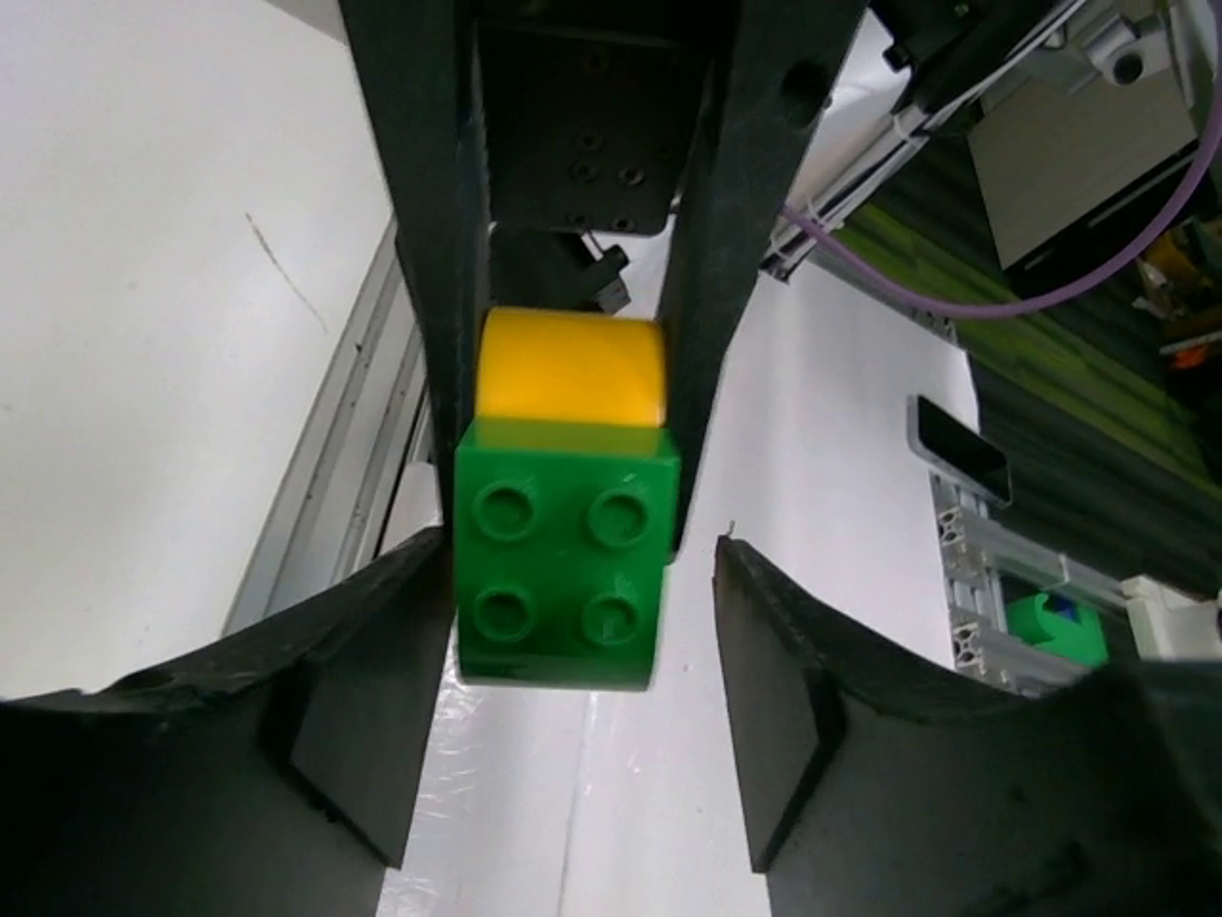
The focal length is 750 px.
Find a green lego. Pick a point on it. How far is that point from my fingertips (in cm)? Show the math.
Where the fingertips would meet: pixel (580, 549), depth ≈ 14.9 cm
Green lego: pixel (562, 505), depth ≈ 11.5 cm
Ahead = object depth - fingertip depth = 11.5 - 14.9 = -3.4 cm
Right of the fingertips ≈ -0.1 cm
Down from the fingertips ≈ -1.1 cm
Distance = √(ahead² + right² + down²) = √((-3.4)² + (-0.1)² + (-1.1)²) = 3.6 cm
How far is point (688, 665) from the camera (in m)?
0.53
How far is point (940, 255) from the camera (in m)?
2.92
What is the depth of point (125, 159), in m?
0.48
